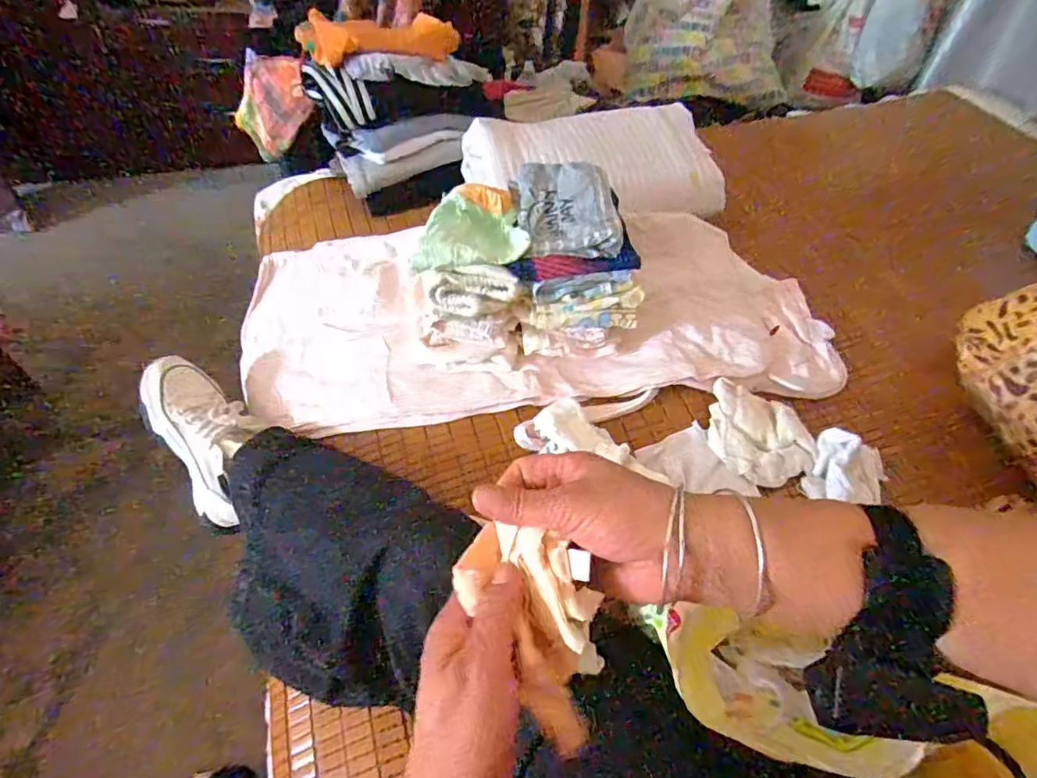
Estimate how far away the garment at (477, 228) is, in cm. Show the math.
Opposite edges: (419, 240), (530, 240)
True span: about 13.8 cm
Span in the image = 530 - 419 = 111 px
Focal length: about 550 px
Distance from the camera = focal length * true span / span in the image = 550 * 13.8 / 111 = 68.4 cm
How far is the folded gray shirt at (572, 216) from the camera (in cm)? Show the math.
Opposite edges: (516, 218), (621, 219)
True span: about 13.3 cm
Span in the image = sqrt((621 - 516)^2 + (219 - 218)^2) = 105 px
Distance from the camera = focal length * true span / span in the image = 550 * 13.3 / 105 = 69.7 cm
